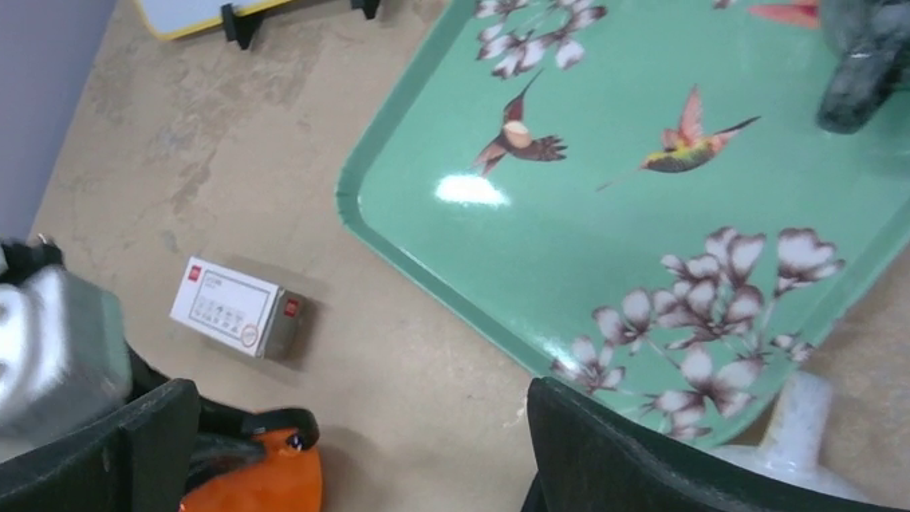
1. Scanning the photo from its left edge to its right, does the centre come before or after the green tray near [660, 286]?
1: after
2: before
2
2. Moving the dark grey mug near [873, 27] which way, left or right, would make it more off-centre in the picture?
1: left
2: right
2
